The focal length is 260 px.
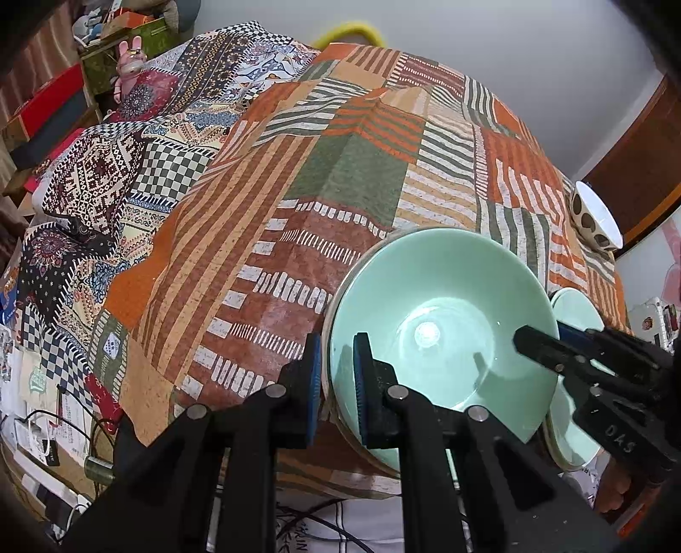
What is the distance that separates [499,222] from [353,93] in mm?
356

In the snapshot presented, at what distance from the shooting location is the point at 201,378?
0.480 ft

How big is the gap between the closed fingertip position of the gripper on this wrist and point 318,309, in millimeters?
42

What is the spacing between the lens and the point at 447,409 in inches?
2.75

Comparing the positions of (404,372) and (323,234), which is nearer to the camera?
(404,372)

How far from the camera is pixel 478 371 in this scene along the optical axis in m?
0.151

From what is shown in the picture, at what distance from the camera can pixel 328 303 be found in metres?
0.171

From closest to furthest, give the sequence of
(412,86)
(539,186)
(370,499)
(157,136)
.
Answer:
(370,499) < (539,186) < (157,136) < (412,86)

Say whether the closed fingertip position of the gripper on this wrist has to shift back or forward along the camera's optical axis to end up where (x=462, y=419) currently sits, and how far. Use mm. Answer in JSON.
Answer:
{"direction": "back", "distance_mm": 66}

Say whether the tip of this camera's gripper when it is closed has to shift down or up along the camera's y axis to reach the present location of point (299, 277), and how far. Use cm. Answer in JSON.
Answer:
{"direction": "up", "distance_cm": 3.3}

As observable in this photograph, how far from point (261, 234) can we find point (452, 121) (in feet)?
1.082

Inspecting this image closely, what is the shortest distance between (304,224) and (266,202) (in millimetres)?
60

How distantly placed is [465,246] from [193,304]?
195 mm

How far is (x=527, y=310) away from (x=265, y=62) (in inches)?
29.42

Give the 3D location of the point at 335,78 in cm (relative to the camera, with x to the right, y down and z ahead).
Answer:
(-1.3, -39.7, 42.1)

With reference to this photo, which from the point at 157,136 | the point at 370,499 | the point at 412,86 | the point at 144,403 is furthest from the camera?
the point at 412,86

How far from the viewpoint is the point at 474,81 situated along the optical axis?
541 millimetres

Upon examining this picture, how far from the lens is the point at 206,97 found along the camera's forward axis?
47.2cm

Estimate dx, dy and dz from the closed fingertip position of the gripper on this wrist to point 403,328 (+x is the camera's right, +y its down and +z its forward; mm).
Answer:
(39, -2, 25)

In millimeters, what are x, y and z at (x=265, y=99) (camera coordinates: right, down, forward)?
(-140, -323, 388)

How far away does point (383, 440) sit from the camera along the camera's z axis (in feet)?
0.205

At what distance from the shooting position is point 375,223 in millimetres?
206

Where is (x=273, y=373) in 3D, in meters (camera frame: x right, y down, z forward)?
(-0.040, 0.059, 0.146)

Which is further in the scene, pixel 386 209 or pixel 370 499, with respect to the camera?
pixel 386 209

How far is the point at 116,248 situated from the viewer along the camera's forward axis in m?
0.305

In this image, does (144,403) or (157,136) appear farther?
(157,136)
